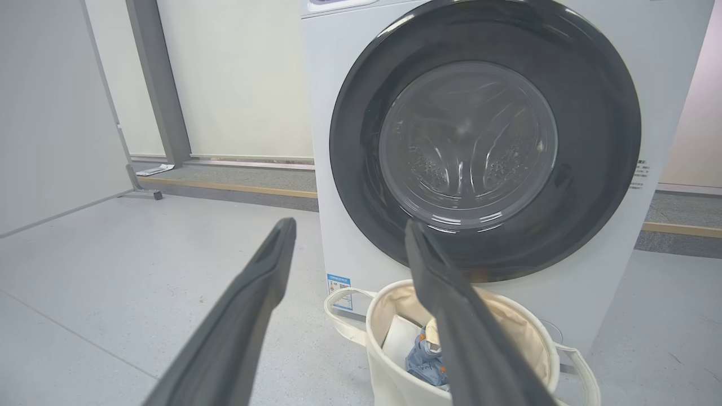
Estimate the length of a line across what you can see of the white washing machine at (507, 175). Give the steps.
Actual size ≈ 61.4 cm
Edge pixels: (316, 175), (660, 175)
Size in pixels = 660 − 316 = 344 px
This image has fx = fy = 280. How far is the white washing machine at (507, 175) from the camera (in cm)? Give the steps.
Distance = focal length × actual size ÷ size in pixels = 280 × 61.4 ÷ 344 = 50.0 cm
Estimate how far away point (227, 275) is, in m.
1.024
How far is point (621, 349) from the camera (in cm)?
65.0
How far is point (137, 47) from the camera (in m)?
1.658
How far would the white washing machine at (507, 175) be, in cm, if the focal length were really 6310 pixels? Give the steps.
Distance = focal length × actual size ÷ size in pixels = 6310 × 61.4 ÷ 344 = 1126.3 cm
